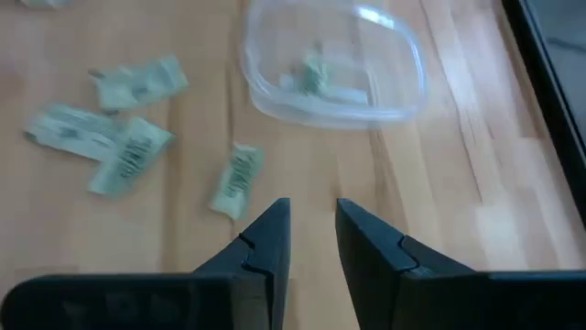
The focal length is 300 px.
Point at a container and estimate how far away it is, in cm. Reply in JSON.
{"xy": [361, 41], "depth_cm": 29.3}
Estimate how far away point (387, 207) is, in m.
0.24
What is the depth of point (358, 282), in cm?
8.5
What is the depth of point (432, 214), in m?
0.25
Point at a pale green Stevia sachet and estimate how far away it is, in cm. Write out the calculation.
Position in the image: (133, 86)
Endpoints: (98, 92), (185, 75)
Size in pixels = sqrt((185 - 98)^2 + (92 - 75)^2) = 89 px
Real size ≈ 5.9 cm
Depth = focal length * real size / size in pixels = 300 * 5.9 / 89 = 19.9 cm
